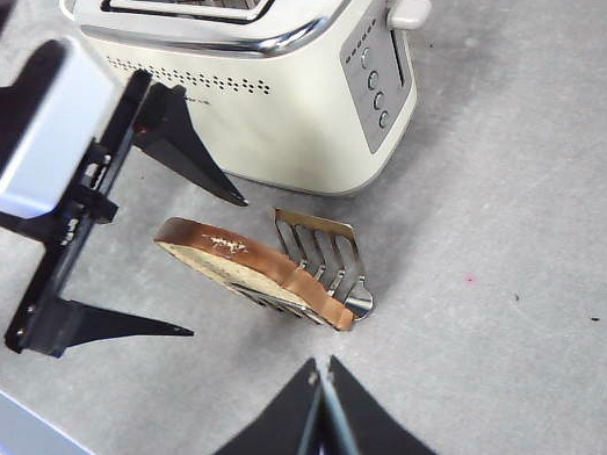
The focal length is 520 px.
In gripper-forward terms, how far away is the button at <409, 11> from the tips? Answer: 30.7 cm more.
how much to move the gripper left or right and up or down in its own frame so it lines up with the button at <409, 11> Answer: You'd move 6.1 cm to the right and 10.8 cm up.
